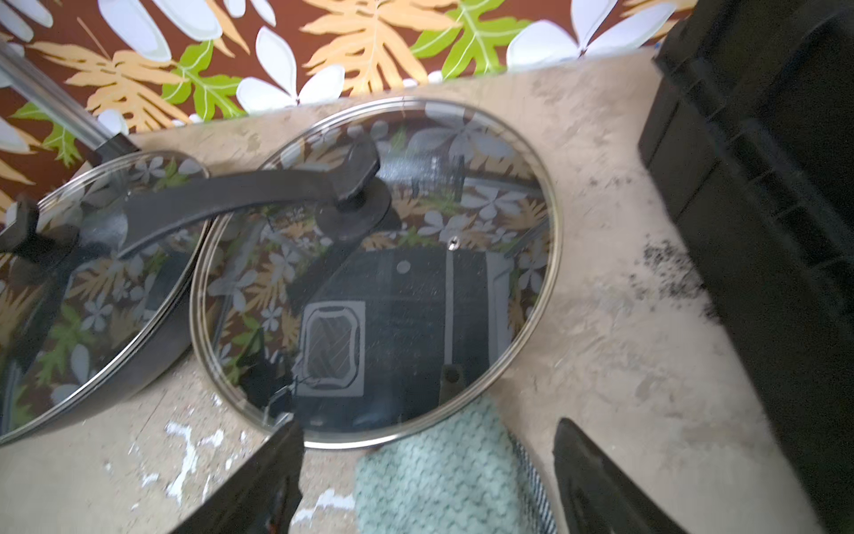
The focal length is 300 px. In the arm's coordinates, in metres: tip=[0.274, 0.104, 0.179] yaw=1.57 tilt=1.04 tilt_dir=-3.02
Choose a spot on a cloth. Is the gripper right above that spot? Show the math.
Cloth: pixel (439, 476)
Going straight down, the gripper lands at: (465, 455)
Offset right in the image ≈ -0.020 m
Offset up in the image ≈ -0.011 m
Image right, in the arm's axes = (cos(yaw), sin(yaw)) = (cos(1.57), sin(1.57)) = (0.001, 1.000)
Image up, in the arm's axes = (-sin(yaw), cos(yaw)) = (-1.000, 0.001)
Move = offset right × image right + offset up × image up = -0.020 × (0.001, 1.000) + (-0.011) × (-1.000, 0.001) = (0.011, -0.020) m
New position = tip + move = (0.274, 0.104) + (0.011, -0.020) = (0.285, 0.084) m
Length of the move = √(0.011² + (-0.020)²) = 0.023 m
Lined up (within 0.02 m)? 0.023 ≥ 0.02, so no
